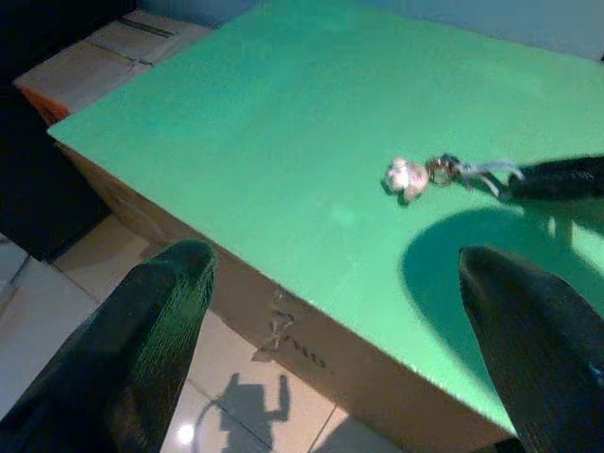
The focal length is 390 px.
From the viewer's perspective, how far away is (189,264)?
0.275 ft

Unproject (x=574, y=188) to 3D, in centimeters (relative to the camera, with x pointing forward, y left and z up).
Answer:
(30.0, -20.8, 3.3)

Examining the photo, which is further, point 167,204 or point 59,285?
point 59,285

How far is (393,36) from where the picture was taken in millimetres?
522

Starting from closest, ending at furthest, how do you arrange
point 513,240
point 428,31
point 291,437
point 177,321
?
point 177,321, point 513,240, point 428,31, point 291,437

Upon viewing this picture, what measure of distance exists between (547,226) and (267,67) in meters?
0.365

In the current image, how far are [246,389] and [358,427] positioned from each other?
22.8 centimetres

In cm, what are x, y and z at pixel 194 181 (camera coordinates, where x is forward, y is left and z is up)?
(37.3, 11.0, 4.7)

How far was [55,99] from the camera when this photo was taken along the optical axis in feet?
2.170

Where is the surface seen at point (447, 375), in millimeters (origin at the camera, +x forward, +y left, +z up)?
(262, -95, -99)

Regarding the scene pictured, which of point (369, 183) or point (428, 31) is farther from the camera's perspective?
point (428, 31)

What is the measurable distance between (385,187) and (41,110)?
730mm

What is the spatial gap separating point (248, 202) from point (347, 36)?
31.4cm

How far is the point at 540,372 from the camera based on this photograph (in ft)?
0.223

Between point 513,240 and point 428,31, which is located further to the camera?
point 428,31

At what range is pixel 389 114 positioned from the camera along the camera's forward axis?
0.422 m

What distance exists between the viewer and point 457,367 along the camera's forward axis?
0.265 m

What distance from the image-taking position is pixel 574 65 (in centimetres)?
46.7

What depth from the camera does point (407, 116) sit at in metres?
0.419

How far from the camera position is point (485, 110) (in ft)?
1.379

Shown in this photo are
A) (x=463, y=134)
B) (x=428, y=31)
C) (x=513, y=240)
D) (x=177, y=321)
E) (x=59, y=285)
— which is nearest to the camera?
(x=177, y=321)

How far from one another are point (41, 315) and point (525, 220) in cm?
97.0

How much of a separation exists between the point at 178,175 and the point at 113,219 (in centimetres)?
73.2
